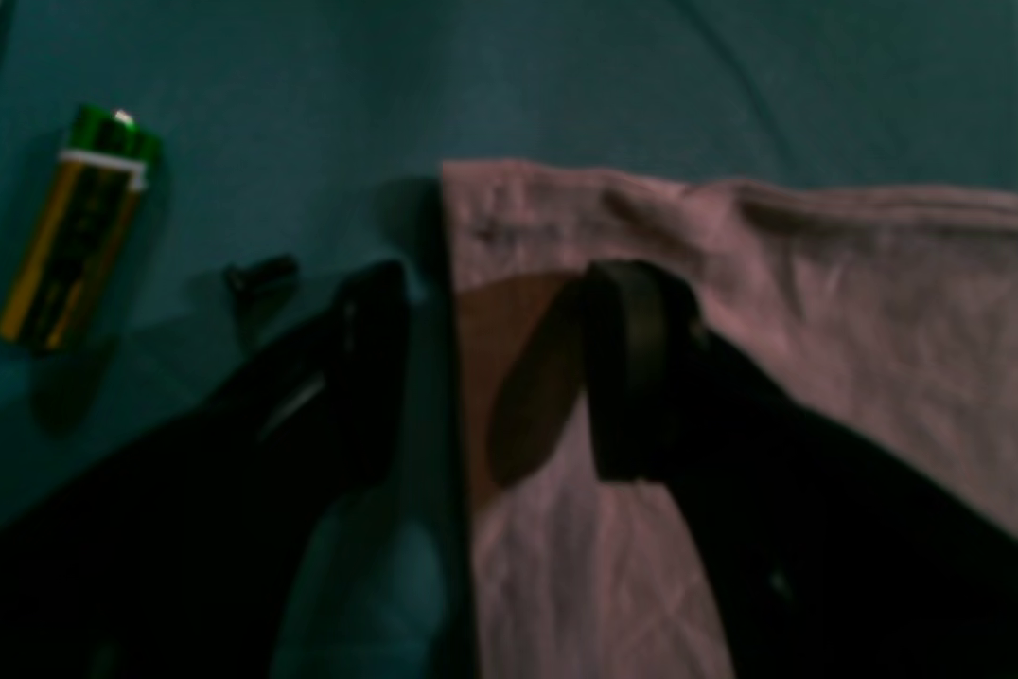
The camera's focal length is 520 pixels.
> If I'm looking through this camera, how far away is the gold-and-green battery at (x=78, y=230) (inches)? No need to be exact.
The gold-and-green battery at (x=78, y=230) sits about 4 inches away.
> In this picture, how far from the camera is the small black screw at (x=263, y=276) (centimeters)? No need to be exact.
Somewhere near 11 centimeters.
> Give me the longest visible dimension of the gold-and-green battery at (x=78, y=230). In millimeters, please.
Roughly 53 millimeters.
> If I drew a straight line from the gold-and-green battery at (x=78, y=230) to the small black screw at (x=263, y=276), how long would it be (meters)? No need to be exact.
Straight line: 0.04 meters.
